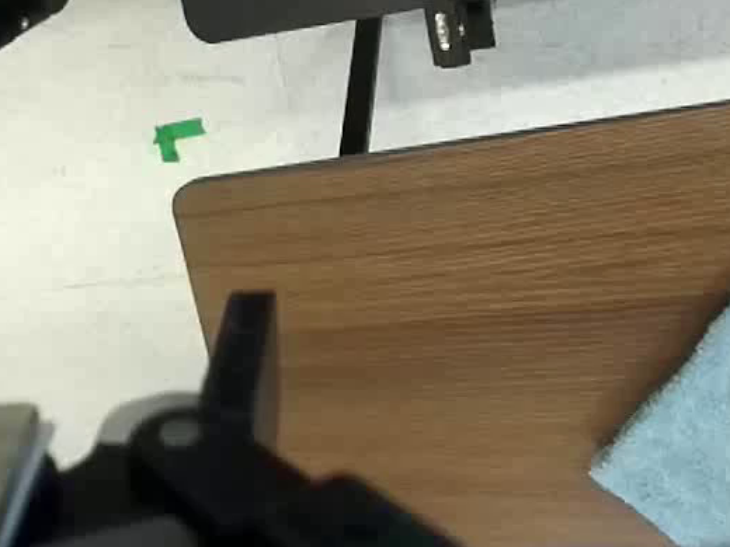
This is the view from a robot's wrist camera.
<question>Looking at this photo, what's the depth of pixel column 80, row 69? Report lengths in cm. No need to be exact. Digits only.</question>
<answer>152</answer>
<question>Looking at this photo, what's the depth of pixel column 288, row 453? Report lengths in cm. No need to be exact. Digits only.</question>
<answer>70</answer>
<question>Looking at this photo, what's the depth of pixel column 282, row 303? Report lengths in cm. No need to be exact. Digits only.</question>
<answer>67</answer>
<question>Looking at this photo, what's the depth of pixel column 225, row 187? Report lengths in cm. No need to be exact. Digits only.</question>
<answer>65</answer>
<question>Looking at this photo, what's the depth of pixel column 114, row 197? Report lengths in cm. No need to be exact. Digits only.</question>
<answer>158</answer>
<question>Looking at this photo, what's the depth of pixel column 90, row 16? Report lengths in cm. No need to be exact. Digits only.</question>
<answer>149</answer>
